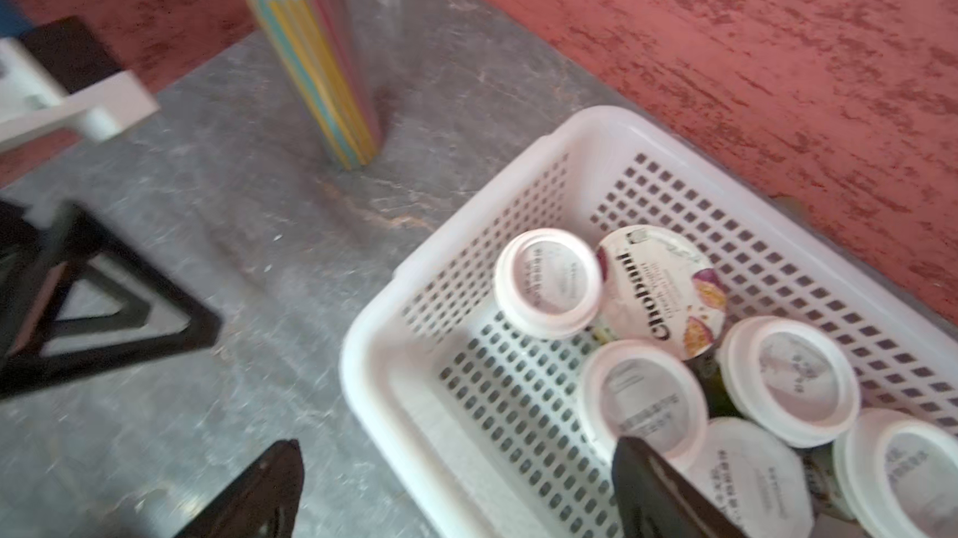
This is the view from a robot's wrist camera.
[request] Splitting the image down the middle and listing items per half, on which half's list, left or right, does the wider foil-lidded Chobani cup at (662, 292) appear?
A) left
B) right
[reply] B
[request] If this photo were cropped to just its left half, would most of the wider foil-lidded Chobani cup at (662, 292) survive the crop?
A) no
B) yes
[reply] A
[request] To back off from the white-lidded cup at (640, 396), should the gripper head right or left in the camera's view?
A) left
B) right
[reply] A
